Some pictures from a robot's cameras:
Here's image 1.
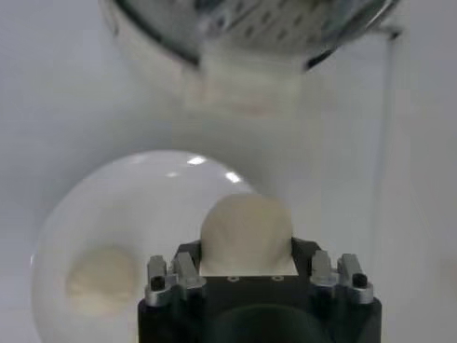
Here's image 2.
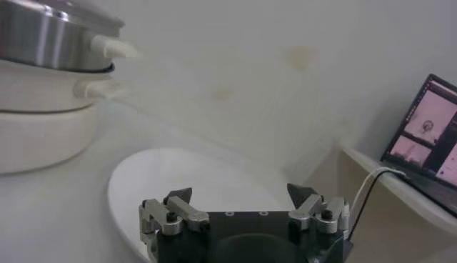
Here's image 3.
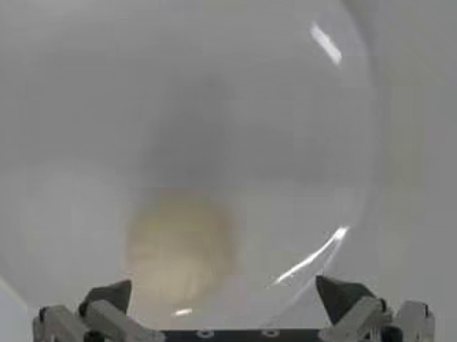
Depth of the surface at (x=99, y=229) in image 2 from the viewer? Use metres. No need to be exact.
Roughly 0.28 m.

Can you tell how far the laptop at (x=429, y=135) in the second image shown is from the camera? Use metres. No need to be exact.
Roughly 0.62 m.

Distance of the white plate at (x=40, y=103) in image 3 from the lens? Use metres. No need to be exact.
Roughly 0.30 m.

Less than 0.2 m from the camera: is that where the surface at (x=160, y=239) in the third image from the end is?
No.

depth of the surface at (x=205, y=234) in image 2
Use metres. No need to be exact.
Roughly 0.15 m.

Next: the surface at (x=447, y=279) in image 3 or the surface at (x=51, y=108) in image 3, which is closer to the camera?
The surface at (x=51, y=108) in image 3.

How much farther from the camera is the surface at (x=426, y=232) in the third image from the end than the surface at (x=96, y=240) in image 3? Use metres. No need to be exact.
0.21 m.

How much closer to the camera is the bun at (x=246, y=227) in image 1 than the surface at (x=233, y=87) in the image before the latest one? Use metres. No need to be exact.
0.45 m.

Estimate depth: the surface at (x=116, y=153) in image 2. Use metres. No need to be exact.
Roughly 0.43 m.

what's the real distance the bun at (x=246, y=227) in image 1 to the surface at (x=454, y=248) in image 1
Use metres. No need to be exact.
Roughly 0.54 m.

